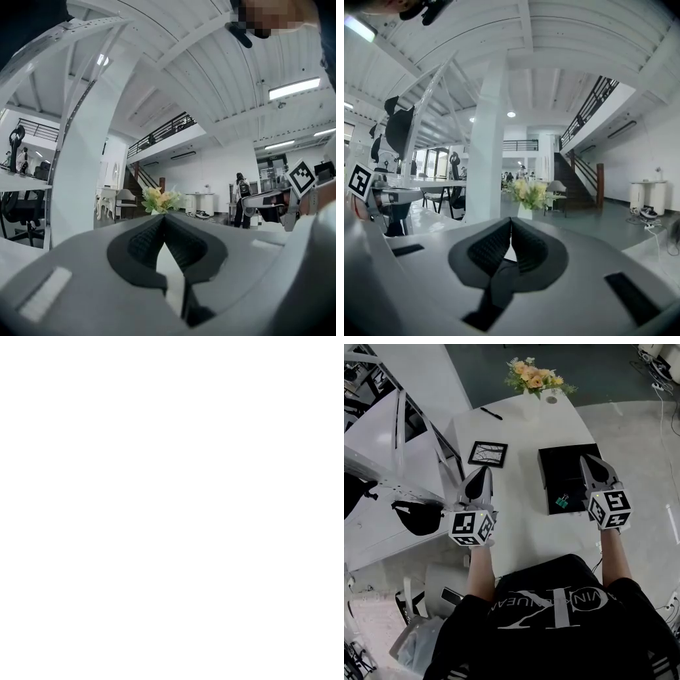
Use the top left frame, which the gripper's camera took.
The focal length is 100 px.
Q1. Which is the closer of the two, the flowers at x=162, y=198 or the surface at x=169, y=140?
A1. flowers at x=162, y=198

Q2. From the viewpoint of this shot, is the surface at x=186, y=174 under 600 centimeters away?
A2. yes

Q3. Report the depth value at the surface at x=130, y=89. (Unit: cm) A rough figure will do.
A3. 407

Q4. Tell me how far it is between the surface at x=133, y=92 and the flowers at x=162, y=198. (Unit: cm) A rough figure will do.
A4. 584

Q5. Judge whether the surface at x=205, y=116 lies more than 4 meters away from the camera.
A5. no

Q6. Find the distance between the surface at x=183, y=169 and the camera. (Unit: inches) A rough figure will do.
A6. 168

